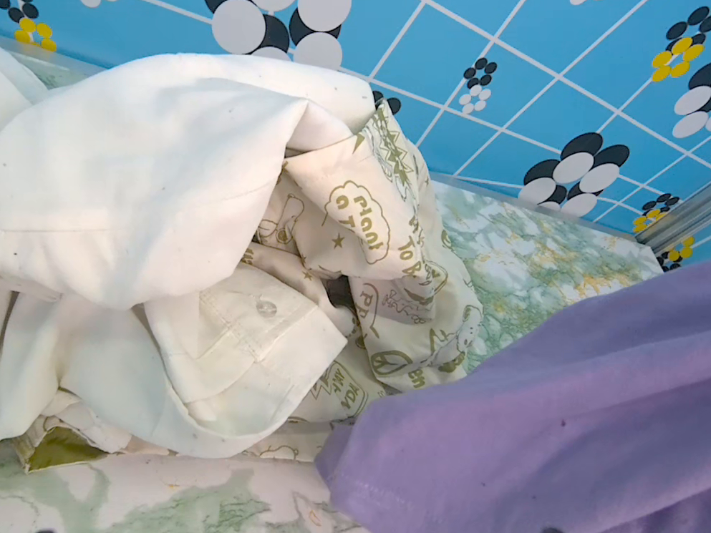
Question: Does the gap between the lens and point (x=195, y=33) exceed 300 mm?
[A] Yes
[B] No
Answer: [A] Yes

Question: Do you think point (x=216, y=388) or point (x=303, y=196) is closer to the camera?
[A] point (x=303, y=196)
[B] point (x=216, y=388)
Answer: [B] point (x=216, y=388)

Question: Let me know the depth of point (x=172, y=89).
[A] 231 mm
[B] 326 mm
[C] 460 mm
Answer: [A] 231 mm

